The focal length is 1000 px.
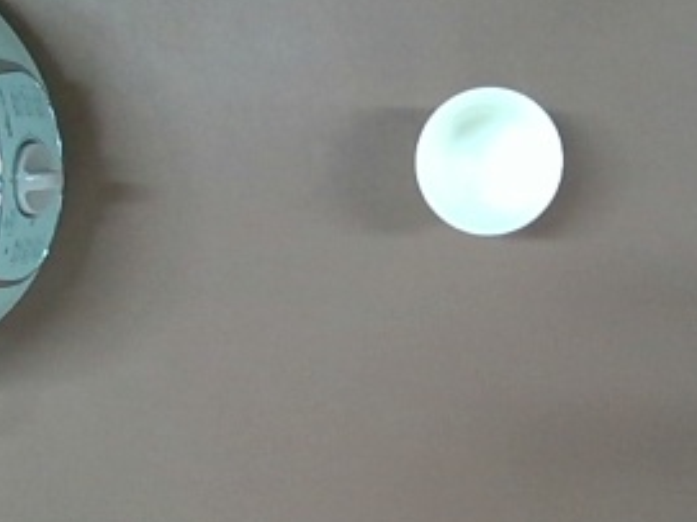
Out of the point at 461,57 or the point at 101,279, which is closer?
the point at 461,57

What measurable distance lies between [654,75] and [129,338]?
14.19 inches

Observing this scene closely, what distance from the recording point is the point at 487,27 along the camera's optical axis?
1.953ft

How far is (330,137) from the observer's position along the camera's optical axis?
61.2 centimetres

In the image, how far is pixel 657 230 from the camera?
59.8 cm

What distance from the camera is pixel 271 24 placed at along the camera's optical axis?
608mm

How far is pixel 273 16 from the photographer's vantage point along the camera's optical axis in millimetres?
607

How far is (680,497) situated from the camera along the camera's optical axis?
615 millimetres

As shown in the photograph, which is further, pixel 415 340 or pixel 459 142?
pixel 415 340

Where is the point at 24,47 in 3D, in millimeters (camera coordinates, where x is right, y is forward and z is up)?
(-196, 624, 129)

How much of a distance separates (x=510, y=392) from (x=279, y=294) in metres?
0.16

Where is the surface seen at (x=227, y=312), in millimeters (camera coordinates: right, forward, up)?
(-75, 631, -33)

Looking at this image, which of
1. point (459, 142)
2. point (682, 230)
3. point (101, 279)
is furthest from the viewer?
point (101, 279)

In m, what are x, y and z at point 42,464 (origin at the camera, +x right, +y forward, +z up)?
(-0.200, 0.655, -0.134)

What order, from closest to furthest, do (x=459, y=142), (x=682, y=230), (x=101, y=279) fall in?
(x=459, y=142), (x=682, y=230), (x=101, y=279)

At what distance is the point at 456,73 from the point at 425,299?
5.42 inches

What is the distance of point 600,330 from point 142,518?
0.32 m

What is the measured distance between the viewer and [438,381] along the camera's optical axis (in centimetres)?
62.2

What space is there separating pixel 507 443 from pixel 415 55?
246 millimetres

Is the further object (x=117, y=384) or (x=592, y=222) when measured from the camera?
(x=117, y=384)

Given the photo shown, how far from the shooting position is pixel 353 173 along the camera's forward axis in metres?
0.61

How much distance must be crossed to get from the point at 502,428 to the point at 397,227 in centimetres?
14.3

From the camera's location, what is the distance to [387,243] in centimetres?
61.6
